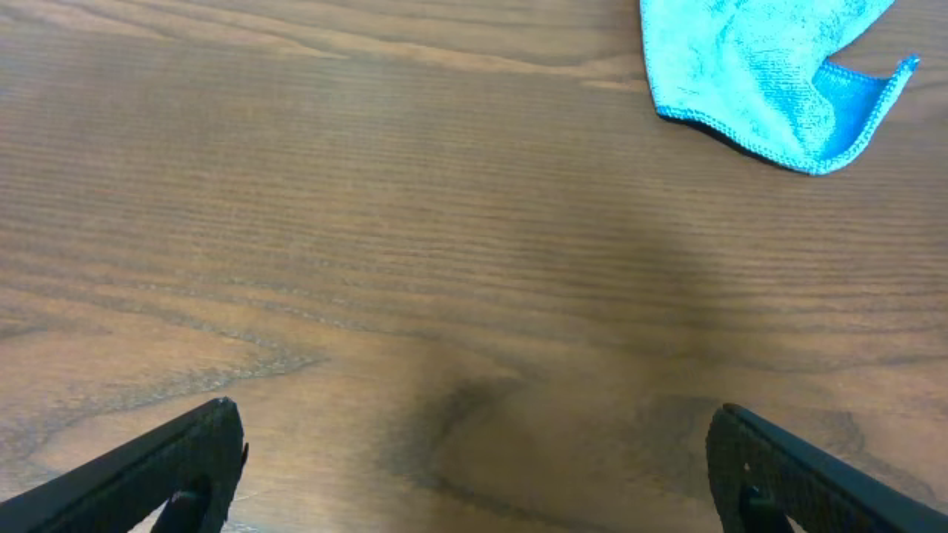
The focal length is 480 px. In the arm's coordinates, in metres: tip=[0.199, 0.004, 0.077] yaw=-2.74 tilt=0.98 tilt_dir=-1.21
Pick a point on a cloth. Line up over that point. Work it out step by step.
Cloth: at (745, 79)
Going straight down, the gripper lands at: (457, 493)
Gap right in the image ≈ 0.162 m
Gap up in the image ≈ 0.216 m
Image right, in the arm's axes = (cos(yaw), sin(yaw)) = (cos(-2.74), sin(-2.74)) = (-0.920, -0.391)
Image up, in the arm's axes = (-sin(yaw), cos(yaw)) = (0.391, -0.920)
Move = gap right · image right + gap up · image up = 0.162 · (-0.920, -0.391) + 0.216 · (0.391, -0.920) = (-0.065, -0.262) m
Target = tip + move = (0.199, 0.004) + (-0.065, -0.262) = (0.134, -0.258) m
Distance to move = √((-0.065)² + (-0.262)²) = 0.270 m
Lined up before moving (within 0.02 m)? 0.270 ≥ 0.02, so no
